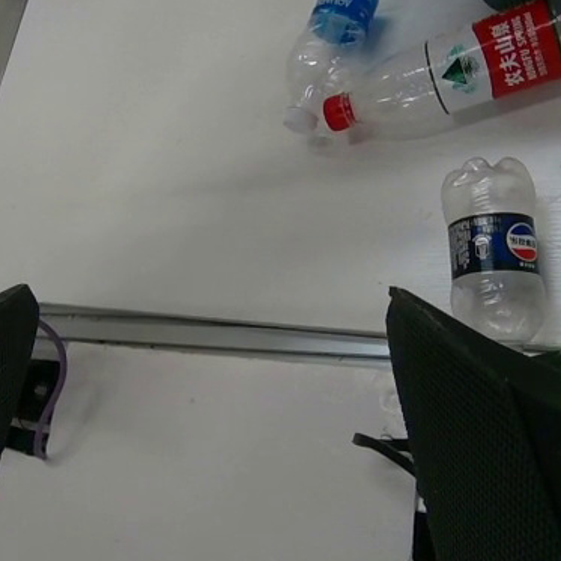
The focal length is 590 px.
Query: If a zoomed-in crop is centered on the bottle at pixel (x=486, y=200) and I want it on the red cap at pixel (x=340, y=115) instead, which way do I slide the crop, left or right?
(A) left
(B) right
Result: (A)
Query: Would a block dropped immediately to the image-right of the red cap at pixel (x=340, y=115) crowd the space between the red cap at pixel (x=340, y=115) and the bottle at pixel (x=486, y=200)?
(A) no
(B) yes
Result: (B)
Query: A horizontal line sweeps up the photo from the bottom edge. Which of the bottle at pixel (x=486, y=200) or the red cap at pixel (x=340, y=115) does it touch first?
(A) the bottle
(B) the red cap
Result: (A)
